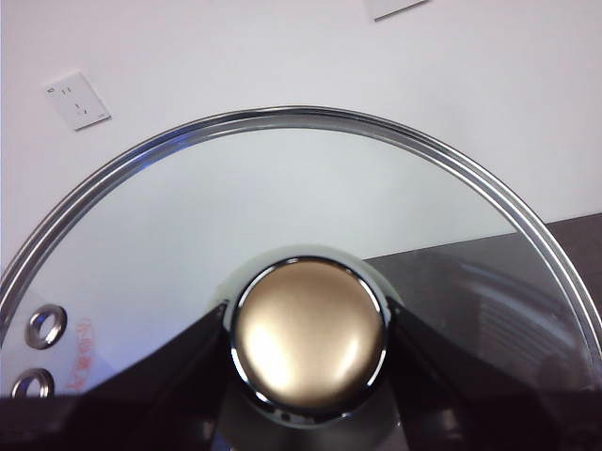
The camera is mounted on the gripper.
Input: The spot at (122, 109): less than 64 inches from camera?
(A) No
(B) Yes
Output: (B) Yes
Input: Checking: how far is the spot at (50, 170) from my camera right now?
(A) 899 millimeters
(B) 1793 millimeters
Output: (A) 899 millimeters
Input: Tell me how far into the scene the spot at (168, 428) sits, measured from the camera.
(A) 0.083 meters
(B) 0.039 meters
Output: (A) 0.083 meters
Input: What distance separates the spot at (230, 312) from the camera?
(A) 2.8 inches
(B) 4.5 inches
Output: (B) 4.5 inches
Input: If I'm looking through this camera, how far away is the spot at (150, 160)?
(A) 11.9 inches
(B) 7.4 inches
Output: (B) 7.4 inches
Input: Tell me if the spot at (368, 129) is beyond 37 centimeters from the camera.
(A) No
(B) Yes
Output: (A) No
